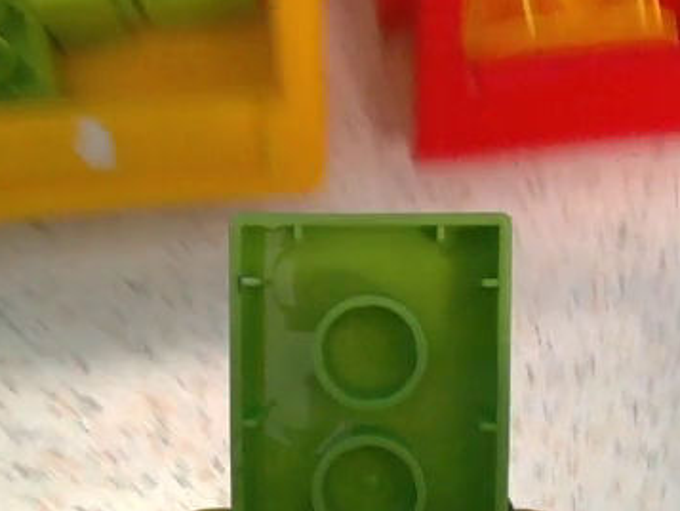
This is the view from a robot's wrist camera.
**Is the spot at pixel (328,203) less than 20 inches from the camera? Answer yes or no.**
yes

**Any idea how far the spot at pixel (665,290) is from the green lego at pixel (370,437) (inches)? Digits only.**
6.7

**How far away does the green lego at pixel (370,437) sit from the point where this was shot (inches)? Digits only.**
3.2

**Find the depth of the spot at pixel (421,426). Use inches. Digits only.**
3.3

